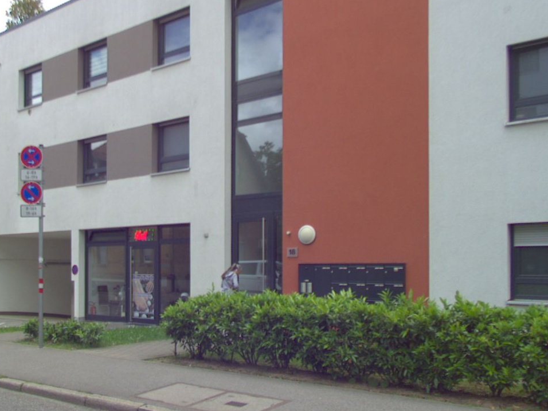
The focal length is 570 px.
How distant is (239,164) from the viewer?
1459 cm

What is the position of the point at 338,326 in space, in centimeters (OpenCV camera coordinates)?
(84, 157, 783)

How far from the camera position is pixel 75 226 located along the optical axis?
16470mm

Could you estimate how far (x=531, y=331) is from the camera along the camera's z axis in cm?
657

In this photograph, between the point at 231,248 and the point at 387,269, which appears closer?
the point at 387,269

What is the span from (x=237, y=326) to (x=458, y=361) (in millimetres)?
2886

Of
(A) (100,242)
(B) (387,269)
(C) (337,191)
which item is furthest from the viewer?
(A) (100,242)

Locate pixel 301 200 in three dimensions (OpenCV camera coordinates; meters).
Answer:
(0.57, -0.10, 12.90)

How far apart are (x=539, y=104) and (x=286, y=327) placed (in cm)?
635

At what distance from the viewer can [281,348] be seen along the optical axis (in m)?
7.97

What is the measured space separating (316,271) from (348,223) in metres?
1.18

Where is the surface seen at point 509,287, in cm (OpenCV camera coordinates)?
(396, 141, 1080)

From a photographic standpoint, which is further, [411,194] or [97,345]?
[411,194]

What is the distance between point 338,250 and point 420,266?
5.41ft

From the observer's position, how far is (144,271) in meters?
18.7

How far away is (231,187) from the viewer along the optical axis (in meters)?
14.1

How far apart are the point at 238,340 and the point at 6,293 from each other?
1505 cm

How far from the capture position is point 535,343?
6450mm

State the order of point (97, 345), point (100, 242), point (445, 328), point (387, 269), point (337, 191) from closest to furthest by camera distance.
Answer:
1. point (445, 328)
2. point (97, 345)
3. point (387, 269)
4. point (337, 191)
5. point (100, 242)

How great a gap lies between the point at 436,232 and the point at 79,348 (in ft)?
22.8

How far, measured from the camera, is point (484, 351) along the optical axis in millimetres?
6601

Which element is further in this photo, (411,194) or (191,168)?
(191,168)

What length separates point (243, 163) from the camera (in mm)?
14748
